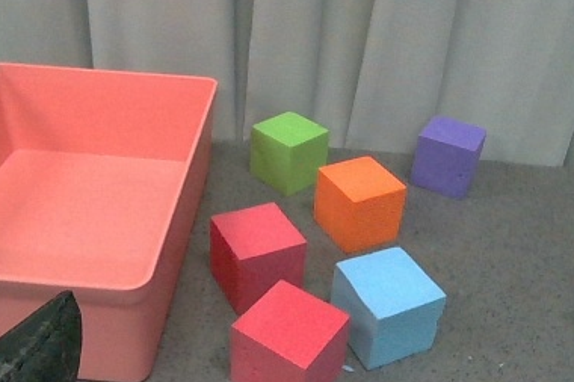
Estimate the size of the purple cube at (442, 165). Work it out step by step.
Real span ≈ 8.1 cm
Opposite edges: (434, 191), (457, 121)
Apparent span = √((457 - 434)² + (191 - 121)²) = 74 px
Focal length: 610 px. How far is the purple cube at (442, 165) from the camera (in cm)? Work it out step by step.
Depth = focal length · real span / apparent span = 610 · 8.1 / 74 = 66.8 cm
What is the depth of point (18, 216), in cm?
58.4
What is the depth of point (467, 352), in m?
0.470
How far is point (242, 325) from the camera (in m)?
0.401
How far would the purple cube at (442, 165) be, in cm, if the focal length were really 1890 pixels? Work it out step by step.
Depth = focal length · real span / apparent span = 1890 · 8.1 / 74 = 206.9 cm
